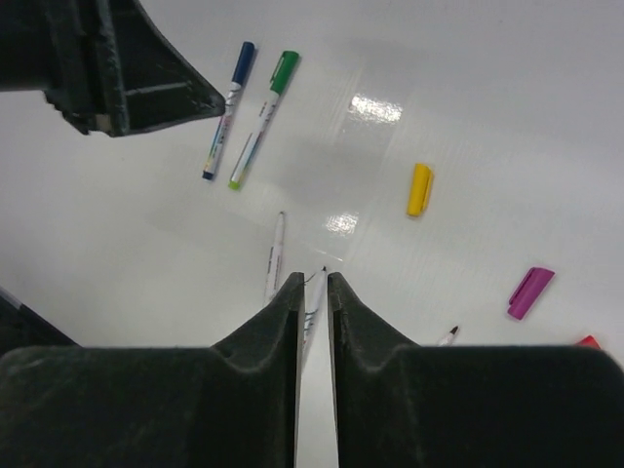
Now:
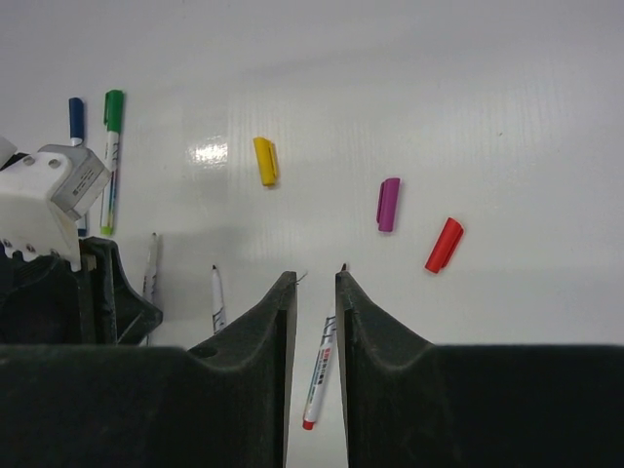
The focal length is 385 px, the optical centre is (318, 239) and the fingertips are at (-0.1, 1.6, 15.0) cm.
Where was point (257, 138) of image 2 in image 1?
[420, 165]
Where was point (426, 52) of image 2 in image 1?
out of view
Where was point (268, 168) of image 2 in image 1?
[419, 199]
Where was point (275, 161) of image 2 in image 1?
[428, 193]
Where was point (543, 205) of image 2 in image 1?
out of view
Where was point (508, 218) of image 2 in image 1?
out of view
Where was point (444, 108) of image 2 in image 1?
out of view
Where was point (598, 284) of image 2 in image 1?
out of view
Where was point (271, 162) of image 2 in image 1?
[424, 194]
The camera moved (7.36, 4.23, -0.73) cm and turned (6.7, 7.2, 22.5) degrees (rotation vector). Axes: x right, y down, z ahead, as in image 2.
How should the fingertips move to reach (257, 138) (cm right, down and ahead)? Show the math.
Same point in image 1: (420, 165)
Lens distortion: small
Without the rotation = (420, 165) rotated by (-6.7, -7.2, -22.5) degrees = (343, 188)
Shift in x = 343 - 257 = 86 px
Pixels from centre = 343 - 318 = 25 px
Depth = (focal length * move right - pixels from centre * move ahead) / shift = (385 * 7.36 - 25 * (-0.73)) / 86 = (2833.6 - (-18.25)) / 86 = 2851.85 / 86 = 33.2 cm
Right of the camera = (x - centre x) * depth / focal length = (257 - 318) * 33.2 / 385 = -5.3 cm
Down from the camera = (y - centre y) * depth / focal length = (138 - 239) * 33.2 / 385 = -8.7 cm
Offset = (right, down, depth) - fingertips = (-5.3, -8.7, 33.2) - (-0.1, 1.6, 15.0) = (-5.2, -10.3, 18.2) cm
Is that point where the fingertips would close? no
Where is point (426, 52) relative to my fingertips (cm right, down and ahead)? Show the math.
Same point in image 1: out of view, so can't triangulate
Depth by eye ~ 29.9 cm
Right of the camera ~ 8.5 cm
Down from the camera ~ -14.7 cm
Offset = (right, down, depth) - fingertips = (8.5, -14.7, 29.9) - (-0.1, 1.6, 15.0) = (8.6, -16.3, 14.9) cm
Is that point where the fingertips would close? no
